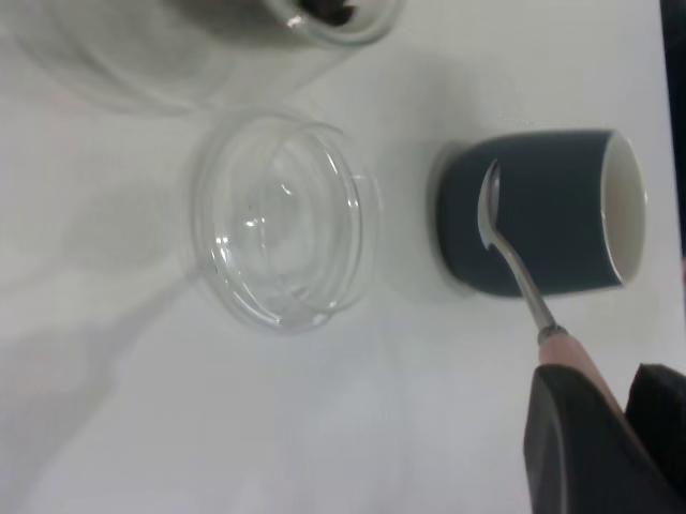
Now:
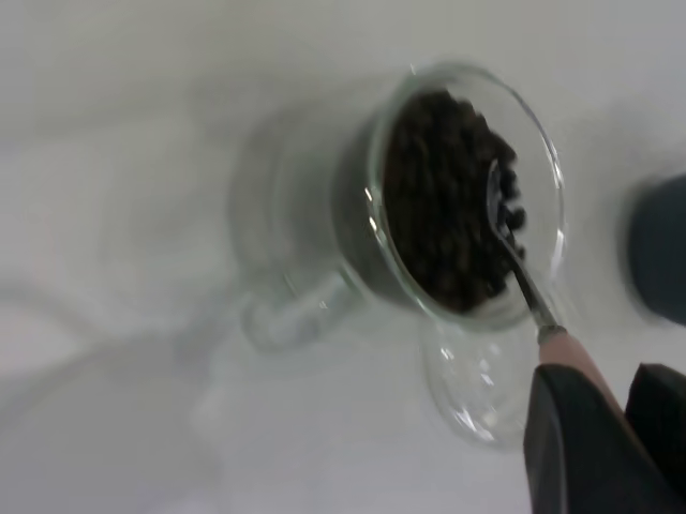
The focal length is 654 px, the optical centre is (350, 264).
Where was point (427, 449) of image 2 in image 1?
[188, 307]
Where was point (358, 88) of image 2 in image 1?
out of view
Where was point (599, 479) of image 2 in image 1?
on the gripper
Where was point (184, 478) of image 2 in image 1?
out of view
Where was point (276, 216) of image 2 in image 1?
out of view
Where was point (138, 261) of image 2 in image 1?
out of view
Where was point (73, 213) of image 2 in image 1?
out of view
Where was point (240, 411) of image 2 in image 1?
out of view
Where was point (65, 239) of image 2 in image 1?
out of view
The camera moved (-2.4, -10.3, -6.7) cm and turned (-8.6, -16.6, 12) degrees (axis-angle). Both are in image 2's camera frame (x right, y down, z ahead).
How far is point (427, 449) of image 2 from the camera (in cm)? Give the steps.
In image 1: (188, 307)
Lens distortion: small
Corrected for the turn = (188, 307) rotated by (8.6, 16.6, -12) degrees = (382, 221)
Shift in y = 221 - 449 = -228 px
Pixels from centre = 221 - 264 = -43 px
Depth = (focal length · move down - pixels from centre · move ahead) / shift = (654 · (-10.3) - (-43) · (-6.7)) / (-228) = (-6736.2 - 288.1) / (-228) = -7024.3 / (-228) = 30.8 cm
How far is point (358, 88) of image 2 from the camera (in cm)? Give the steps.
In image 1: out of view, so can't triangulate
Estimated depth ≈ 29.8 cm
